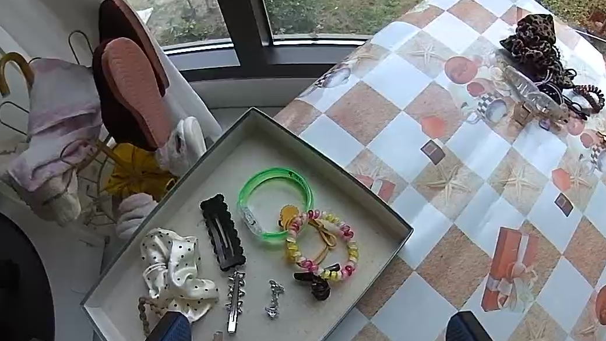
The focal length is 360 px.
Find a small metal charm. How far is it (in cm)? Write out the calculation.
Pixel: (275, 287)
Opposite edges: (272, 319), (277, 283)
Size in the image = √((277 − 272)² + (319 − 283)²) = 36 px
True size ≈ 3.5 cm
Distance from the camera = focal length × true size ÷ size in the image = 360 × 3.5 ÷ 36 = 35.0 cm
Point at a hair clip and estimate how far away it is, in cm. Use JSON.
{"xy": [227, 247], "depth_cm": 35.0}
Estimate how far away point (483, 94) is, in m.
0.399
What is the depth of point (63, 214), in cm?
50.0
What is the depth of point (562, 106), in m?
0.377
